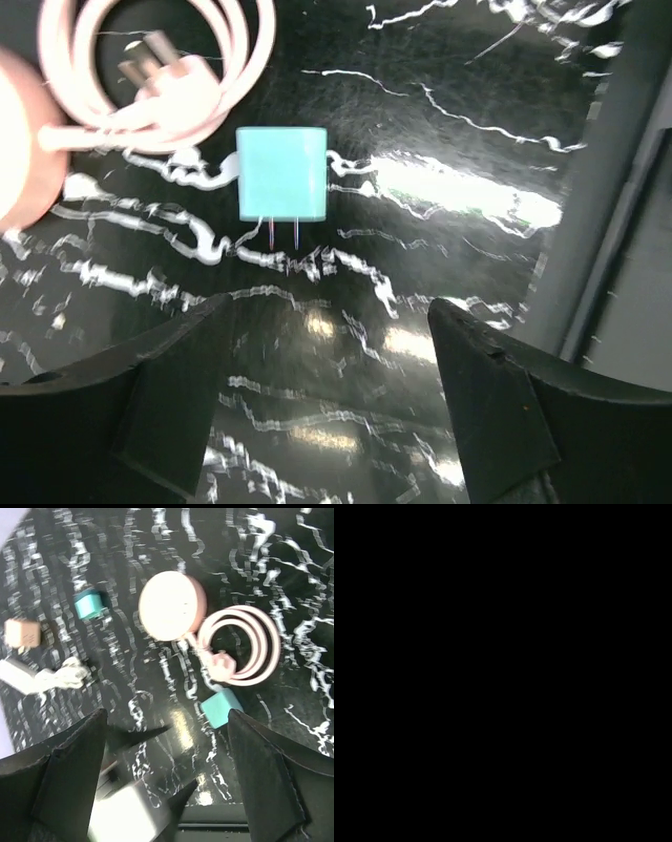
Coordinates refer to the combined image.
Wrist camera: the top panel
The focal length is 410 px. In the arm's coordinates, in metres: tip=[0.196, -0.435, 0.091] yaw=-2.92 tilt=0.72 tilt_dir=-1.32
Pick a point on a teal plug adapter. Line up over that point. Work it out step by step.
Teal plug adapter: at (282, 172)
Where the gripper would land: (336, 270)
Offset right in the image ≈ -0.025 m
Offset up in the image ≈ 0.051 m
Image right, in the arm's axes = (cos(yaw), sin(yaw)) = (cos(-2.92), sin(-2.92)) = (-0.976, -0.220)
Image up, in the arm's axes = (-sin(yaw), cos(yaw)) = (0.220, -0.976)
Move = offset right × image right + offset up × image up = -0.025 × (-0.976, -0.220) + 0.051 × (0.220, -0.976) = (0.036, -0.044) m
New position = tip + move = (0.196, -0.435) + (0.036, -0.044) = (0.232, -0.479) m
Length of the move = √(0.036² + (-0.044)²) = 0.057 m
Already lined up (within 0.02 m)? 0.057 ≥ 0.02, so no
